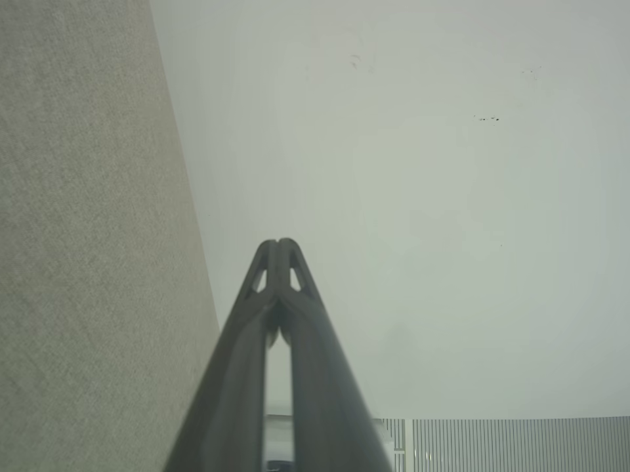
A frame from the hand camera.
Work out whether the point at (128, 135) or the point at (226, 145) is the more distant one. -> The point at (226, 145)
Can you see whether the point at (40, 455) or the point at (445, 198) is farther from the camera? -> The point at (445, 198)
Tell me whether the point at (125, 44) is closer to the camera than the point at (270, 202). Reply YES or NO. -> YES
